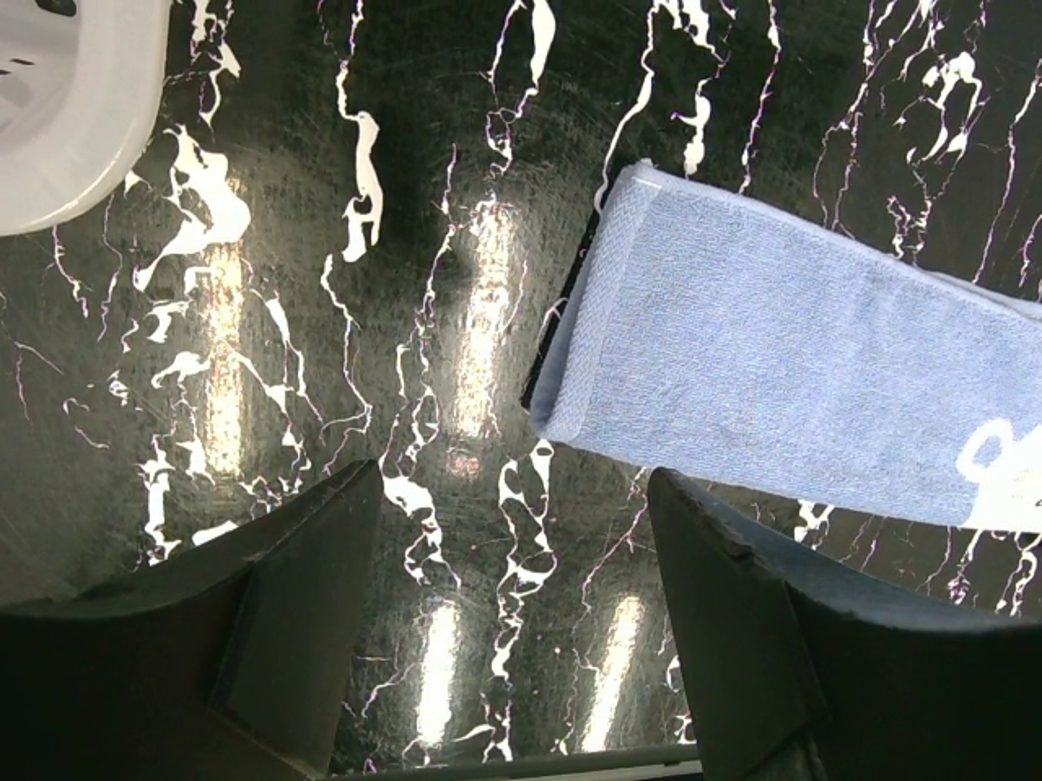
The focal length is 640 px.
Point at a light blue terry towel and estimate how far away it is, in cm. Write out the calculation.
Location: (736, 345)
Endpoints: (778, 493), (851, 240)
Span in pixels = √((851 - 778)² + (493 - 240)²) = 263 px
True span ≈ 12.6 cm
Depth = focal length × true span / span in pixels = 640 × 12.6 / 263 = 30.7 cm
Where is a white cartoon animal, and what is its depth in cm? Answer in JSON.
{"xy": [1006, 505], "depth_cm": 36.5}
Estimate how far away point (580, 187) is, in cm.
24.8
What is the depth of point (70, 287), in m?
0.220
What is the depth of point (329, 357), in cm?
25.0
